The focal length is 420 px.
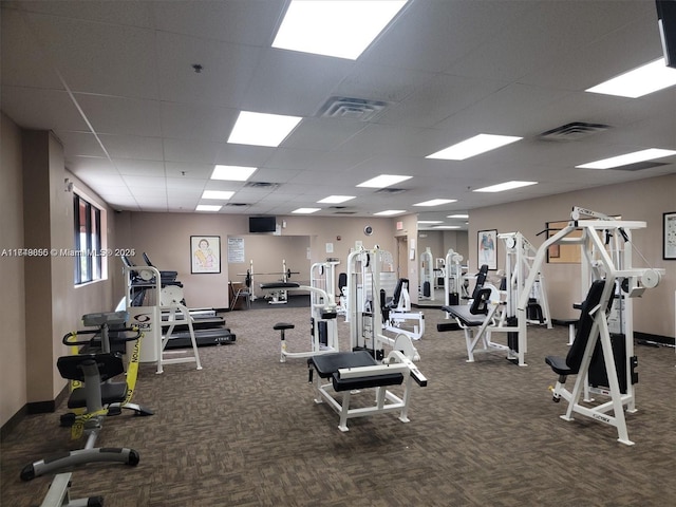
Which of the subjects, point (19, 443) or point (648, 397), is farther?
point (648, 397)

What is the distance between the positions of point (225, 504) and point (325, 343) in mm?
3498

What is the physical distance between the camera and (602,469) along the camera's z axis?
2.59 meters

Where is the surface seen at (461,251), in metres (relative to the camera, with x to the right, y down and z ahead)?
(5.68, -0.07, 19.39)

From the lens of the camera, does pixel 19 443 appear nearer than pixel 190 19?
No

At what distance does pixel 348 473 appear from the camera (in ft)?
8.42

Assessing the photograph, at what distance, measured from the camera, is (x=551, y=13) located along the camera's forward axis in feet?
6.51

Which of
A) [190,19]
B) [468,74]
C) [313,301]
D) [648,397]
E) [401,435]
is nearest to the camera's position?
[190,19]

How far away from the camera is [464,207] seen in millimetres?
9625

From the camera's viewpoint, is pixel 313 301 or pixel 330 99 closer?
pixel 330 99

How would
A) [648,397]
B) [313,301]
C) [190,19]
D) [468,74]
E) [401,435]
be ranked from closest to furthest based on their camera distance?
[190,19] → [468,74] → [401,435] → [648,397] → [313,301]

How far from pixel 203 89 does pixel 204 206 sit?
259 inches

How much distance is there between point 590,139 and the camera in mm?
4148

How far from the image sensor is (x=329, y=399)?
351 cm

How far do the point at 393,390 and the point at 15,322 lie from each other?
3297 millimetres

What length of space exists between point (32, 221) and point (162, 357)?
2418 mm

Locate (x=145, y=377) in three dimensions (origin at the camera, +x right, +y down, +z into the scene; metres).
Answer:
(-2.19, 1.41, 4.77)

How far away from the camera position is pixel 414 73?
261 centimetres

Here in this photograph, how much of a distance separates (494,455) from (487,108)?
2.50 m

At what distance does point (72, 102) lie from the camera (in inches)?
120

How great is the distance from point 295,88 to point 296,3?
0.93 m

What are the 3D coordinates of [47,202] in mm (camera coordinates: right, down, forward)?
(-2497, -440, 3605)

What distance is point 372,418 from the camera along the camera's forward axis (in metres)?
3.46
